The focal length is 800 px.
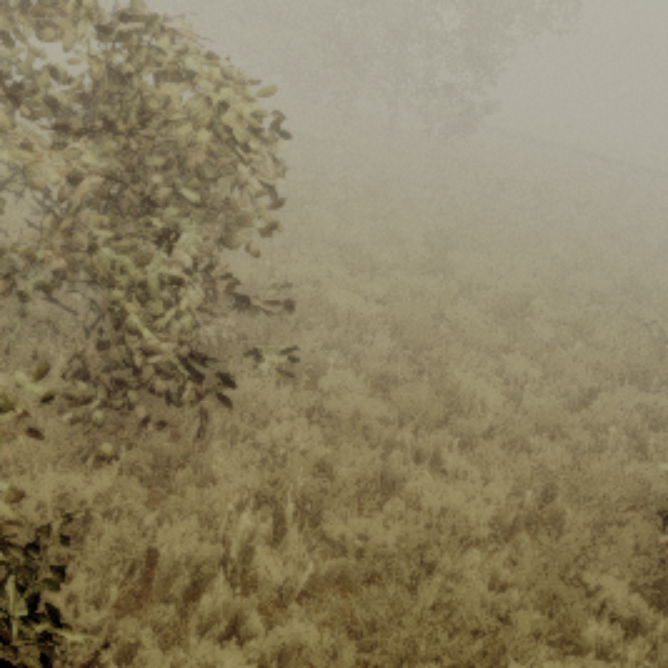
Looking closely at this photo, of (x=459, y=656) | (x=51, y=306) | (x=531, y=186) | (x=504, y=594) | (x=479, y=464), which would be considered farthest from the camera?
(x=531, y=186)

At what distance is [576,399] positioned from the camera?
32.9ft

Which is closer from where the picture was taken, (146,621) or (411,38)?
(146,621)

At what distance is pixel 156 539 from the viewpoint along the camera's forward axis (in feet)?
17.5

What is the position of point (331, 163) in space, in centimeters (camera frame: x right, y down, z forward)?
(-1, -447, 2095)

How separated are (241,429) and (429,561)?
211 centimetres

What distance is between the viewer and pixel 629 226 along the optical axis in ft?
75.8

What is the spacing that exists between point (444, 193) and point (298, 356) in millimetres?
12568

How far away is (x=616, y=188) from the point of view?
2972 centimetres

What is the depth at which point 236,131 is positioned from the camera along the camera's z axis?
628 centimetres

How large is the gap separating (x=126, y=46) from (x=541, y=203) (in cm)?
1780

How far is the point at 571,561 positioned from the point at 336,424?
2.52 metres

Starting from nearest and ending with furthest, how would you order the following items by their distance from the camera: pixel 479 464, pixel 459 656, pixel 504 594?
pixel 459 656 → pixel 504 594 → pixel 479 464

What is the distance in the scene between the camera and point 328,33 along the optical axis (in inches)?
1059

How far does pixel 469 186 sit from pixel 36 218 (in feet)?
45.6

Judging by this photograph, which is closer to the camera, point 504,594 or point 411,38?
point 504,594

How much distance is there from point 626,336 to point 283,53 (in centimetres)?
2089

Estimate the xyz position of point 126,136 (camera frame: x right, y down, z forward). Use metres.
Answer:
(-1.52, -1.47, 5.99)

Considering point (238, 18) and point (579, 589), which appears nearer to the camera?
point (579, 589)

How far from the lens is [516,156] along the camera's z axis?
3313cm

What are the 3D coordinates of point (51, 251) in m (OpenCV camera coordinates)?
(-2.02, -0.60, 5.88)

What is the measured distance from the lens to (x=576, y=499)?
7205 millimetres

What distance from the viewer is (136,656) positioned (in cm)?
460
